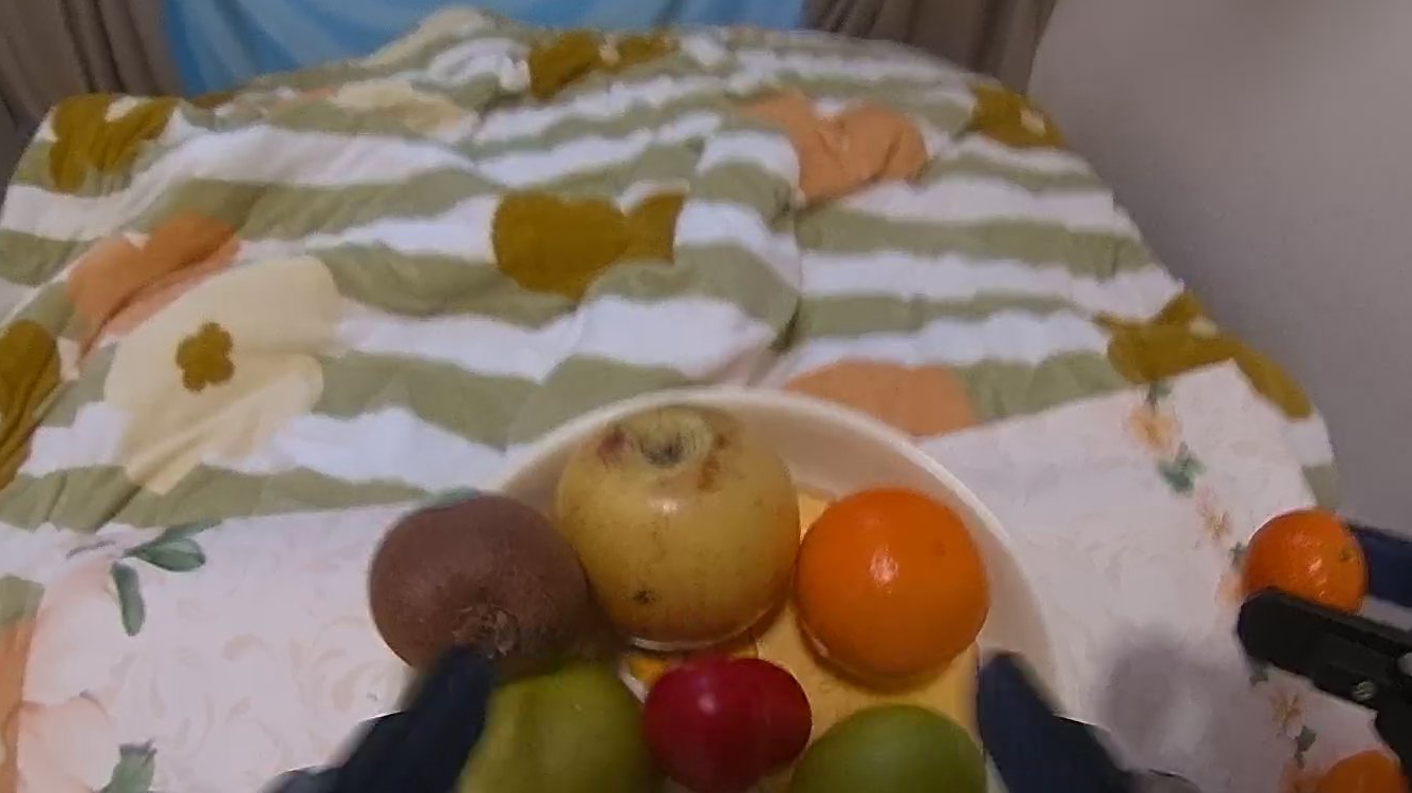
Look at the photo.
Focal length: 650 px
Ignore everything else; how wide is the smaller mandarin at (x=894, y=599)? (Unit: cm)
Approximately 5 centimeters.
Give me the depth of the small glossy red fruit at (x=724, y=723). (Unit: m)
Approximately 0.14 meters.
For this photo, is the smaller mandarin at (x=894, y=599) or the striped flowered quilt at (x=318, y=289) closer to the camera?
The smaller mandarin.
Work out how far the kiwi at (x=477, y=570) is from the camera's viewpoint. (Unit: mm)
Approximately 128 millimeters.
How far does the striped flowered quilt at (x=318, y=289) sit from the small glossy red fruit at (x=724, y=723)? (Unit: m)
Approximately 0.55 meters.
